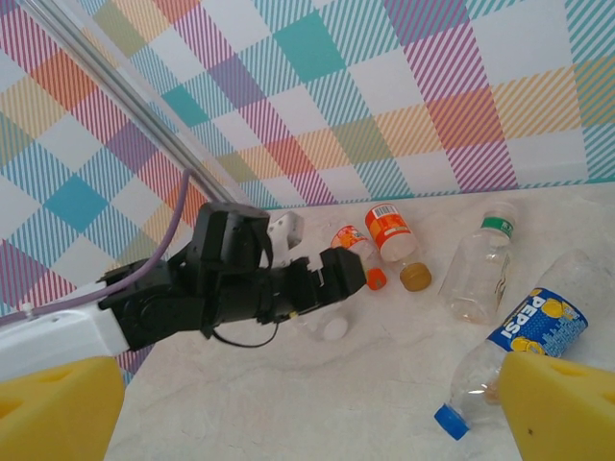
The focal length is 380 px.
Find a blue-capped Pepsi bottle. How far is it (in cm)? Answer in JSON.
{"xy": [571, 297], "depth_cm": 36.4}
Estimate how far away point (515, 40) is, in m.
0.425
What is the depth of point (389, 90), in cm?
54.7
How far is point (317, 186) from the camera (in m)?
0.805
